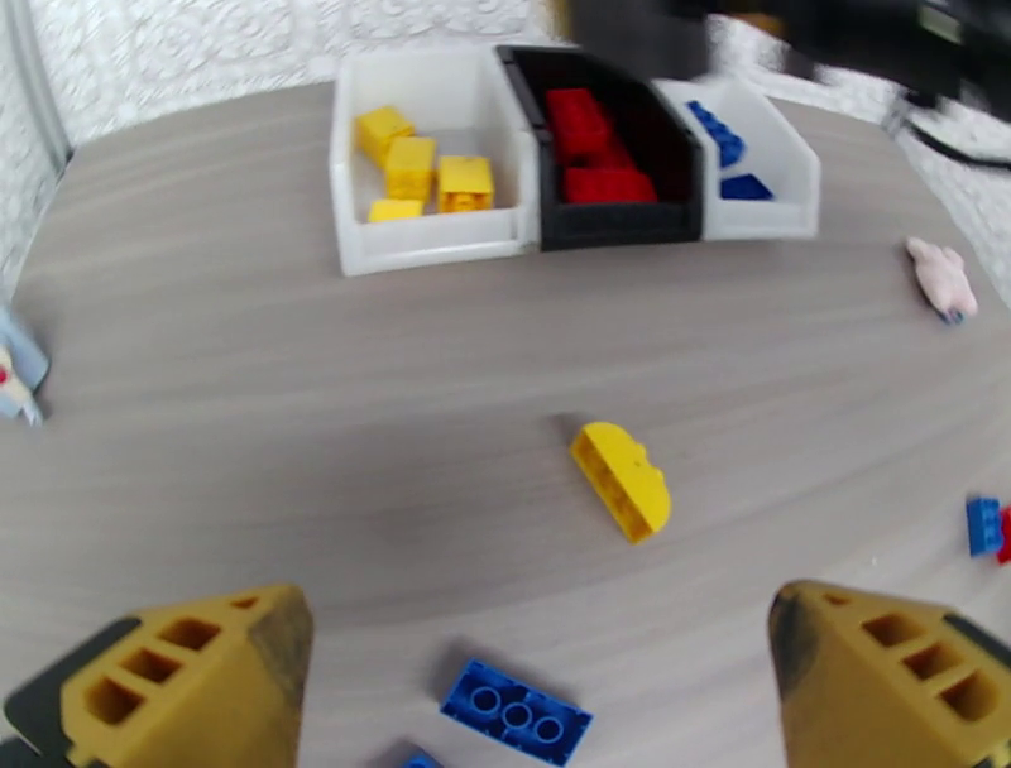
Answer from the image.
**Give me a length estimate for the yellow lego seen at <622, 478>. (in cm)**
It comes to about 6.4 centimetres.

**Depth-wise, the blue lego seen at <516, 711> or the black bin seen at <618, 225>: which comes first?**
Closer: the blue lego

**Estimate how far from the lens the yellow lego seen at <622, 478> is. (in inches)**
The camera is 9.9 inches from the yellow lego seen at <622, 478>.

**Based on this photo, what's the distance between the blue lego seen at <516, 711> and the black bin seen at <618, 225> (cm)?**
~28.9 centimetres

